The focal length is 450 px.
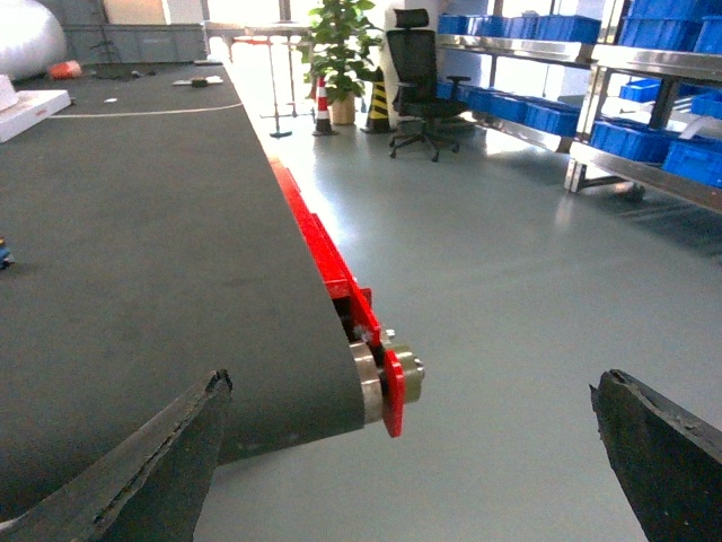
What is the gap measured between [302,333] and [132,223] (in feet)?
1.381

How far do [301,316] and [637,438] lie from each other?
1.425 feet

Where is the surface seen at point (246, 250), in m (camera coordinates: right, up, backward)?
(-0.172, 0.043, -0.641)

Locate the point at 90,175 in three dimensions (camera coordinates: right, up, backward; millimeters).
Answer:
(-568, 215, -924)

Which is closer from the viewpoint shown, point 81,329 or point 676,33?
point 81,329

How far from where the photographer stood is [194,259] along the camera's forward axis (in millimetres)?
619

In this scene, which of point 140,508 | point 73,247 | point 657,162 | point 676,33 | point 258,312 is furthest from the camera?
point 657,162

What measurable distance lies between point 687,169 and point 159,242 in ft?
8.238

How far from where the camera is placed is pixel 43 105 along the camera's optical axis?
135.6 centimetres

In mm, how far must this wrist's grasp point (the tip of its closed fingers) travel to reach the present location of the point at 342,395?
344

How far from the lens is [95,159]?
1014 millimetres

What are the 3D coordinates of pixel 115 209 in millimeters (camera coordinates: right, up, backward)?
(-431, 121, -771)

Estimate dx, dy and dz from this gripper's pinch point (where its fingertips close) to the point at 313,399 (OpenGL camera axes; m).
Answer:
(-0.061, -0.088, -0.322)

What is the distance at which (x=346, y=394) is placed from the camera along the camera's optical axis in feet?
1.423

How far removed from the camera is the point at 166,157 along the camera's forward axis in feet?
3.356

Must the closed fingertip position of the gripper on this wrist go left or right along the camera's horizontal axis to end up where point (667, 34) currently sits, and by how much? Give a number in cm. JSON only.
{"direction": "right", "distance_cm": 146.0}

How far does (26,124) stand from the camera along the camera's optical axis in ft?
4.089

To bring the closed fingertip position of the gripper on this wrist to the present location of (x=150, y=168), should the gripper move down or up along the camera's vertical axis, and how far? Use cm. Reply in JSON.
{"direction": "up", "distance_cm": 26.0}

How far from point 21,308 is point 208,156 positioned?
0.612 metres

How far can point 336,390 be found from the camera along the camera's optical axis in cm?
43.2

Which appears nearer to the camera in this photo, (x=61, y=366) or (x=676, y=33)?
(x=61, y=366)

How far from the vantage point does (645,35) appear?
2324mm

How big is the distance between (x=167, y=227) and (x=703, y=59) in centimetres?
248.7

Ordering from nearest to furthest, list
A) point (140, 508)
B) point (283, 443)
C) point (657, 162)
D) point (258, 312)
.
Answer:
point (140, 508)
point (283, 443)
point (258, 312)
point (657, 162)

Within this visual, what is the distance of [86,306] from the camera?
1.688ft

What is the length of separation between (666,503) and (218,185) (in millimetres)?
894

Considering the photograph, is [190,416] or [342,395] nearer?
[190,416]
